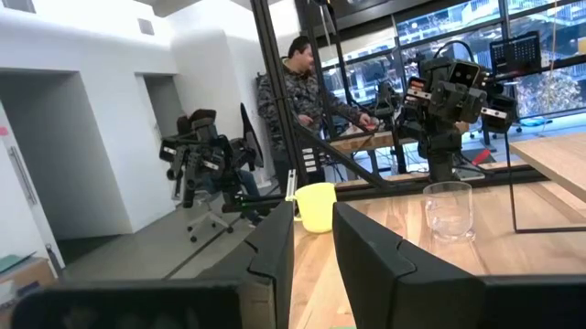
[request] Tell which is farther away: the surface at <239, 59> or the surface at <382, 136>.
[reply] the surface at <239, 59>
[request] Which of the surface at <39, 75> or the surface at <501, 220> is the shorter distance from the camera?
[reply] the surface at <501, 220>
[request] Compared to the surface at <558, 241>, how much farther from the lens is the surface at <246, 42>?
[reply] around 3.64 meters
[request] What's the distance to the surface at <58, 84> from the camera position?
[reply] around 3.23 meters
